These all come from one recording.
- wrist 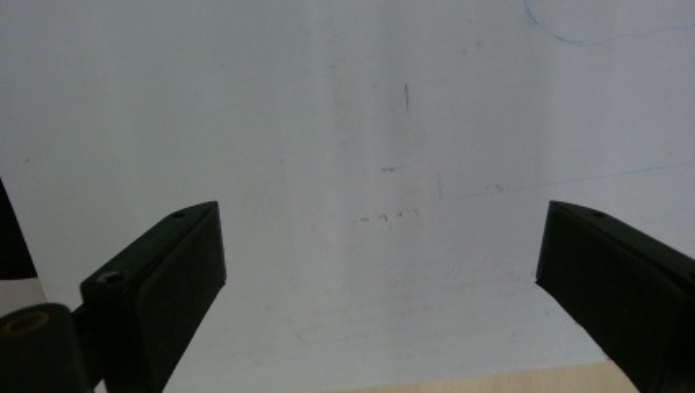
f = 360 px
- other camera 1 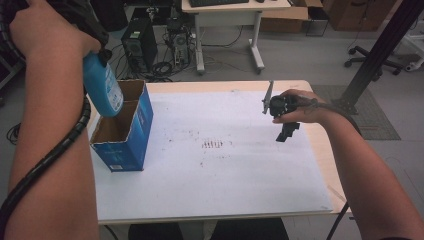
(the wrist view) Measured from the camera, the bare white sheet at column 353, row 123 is 0.193 metres away.
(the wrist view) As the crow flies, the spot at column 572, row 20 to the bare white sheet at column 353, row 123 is 0.122 metres.
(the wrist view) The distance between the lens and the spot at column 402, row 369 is 0.229 metres.
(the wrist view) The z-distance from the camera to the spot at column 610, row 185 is 0.198 metres.
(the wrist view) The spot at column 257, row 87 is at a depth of 0.189 metres.
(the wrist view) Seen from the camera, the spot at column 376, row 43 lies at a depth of 0.182 metres.
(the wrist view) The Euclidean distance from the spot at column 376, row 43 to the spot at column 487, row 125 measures 0.073 metres.
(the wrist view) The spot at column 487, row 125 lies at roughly 0.191 metres from the camera.
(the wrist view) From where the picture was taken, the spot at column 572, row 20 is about 0.178 metres away.
